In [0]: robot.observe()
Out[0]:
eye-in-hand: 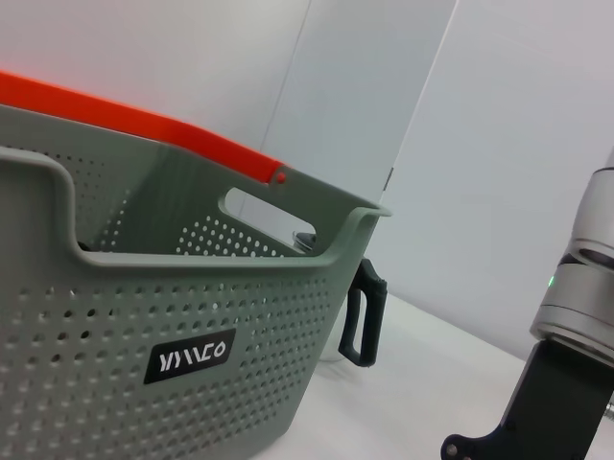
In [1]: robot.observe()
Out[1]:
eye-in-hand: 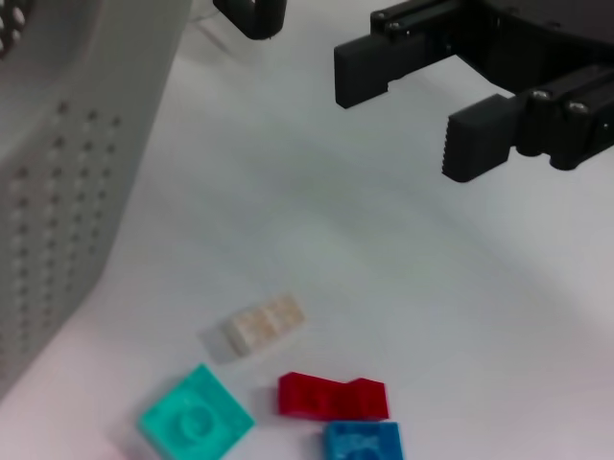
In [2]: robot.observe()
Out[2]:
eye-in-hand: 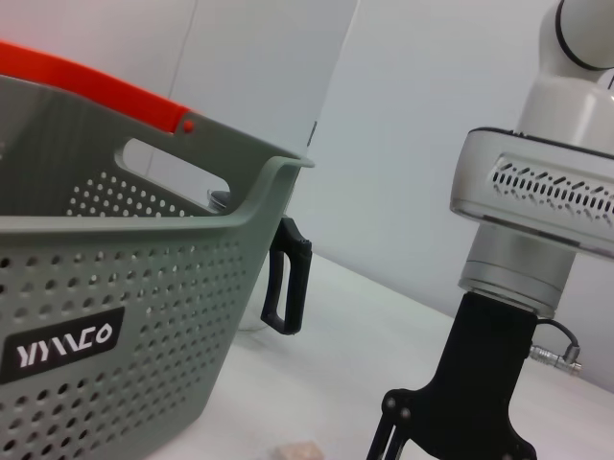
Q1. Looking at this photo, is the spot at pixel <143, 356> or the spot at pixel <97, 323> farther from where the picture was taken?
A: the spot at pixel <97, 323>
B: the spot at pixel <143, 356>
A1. B

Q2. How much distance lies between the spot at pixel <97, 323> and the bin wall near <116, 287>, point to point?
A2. 1.7 cm

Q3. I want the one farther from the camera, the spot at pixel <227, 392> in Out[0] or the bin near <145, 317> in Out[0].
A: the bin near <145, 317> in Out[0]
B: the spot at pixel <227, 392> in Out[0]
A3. B

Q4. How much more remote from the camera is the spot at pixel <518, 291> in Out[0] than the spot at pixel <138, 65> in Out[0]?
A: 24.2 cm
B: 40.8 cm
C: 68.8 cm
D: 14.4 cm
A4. B

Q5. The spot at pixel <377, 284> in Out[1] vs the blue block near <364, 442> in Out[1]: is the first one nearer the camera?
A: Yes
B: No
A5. B

